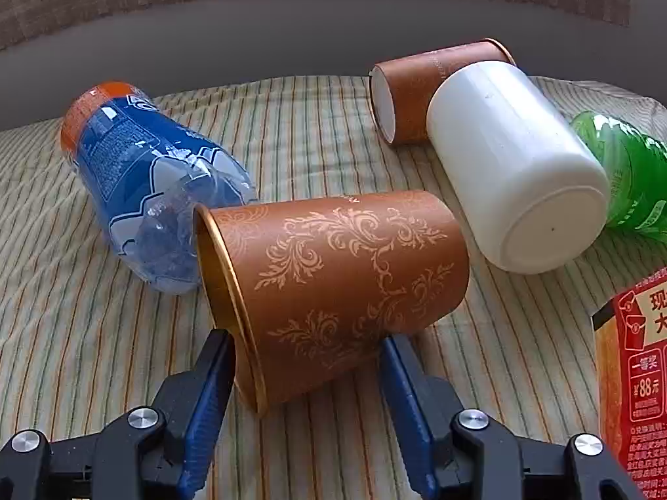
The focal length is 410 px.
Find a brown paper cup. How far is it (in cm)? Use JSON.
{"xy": [307, 282], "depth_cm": 10.6}
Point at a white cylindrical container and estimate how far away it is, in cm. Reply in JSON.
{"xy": [525, 179], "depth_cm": 14.0}
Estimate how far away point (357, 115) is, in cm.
28.0
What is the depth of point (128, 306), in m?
0.173
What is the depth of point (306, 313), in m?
0.104
